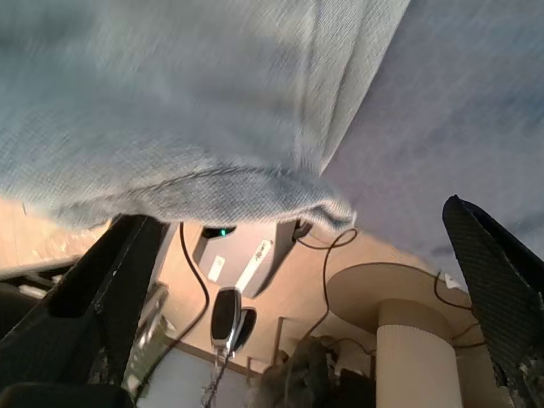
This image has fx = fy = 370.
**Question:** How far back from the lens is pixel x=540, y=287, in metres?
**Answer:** About 0.072 m

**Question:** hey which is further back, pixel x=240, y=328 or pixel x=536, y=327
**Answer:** Pixel x=240, y=328

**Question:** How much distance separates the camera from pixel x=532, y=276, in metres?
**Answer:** About 0.074 m

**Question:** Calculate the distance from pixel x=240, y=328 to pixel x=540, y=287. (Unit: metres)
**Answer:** About 0.293 m

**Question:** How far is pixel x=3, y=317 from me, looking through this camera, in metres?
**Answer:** About 0.324 m

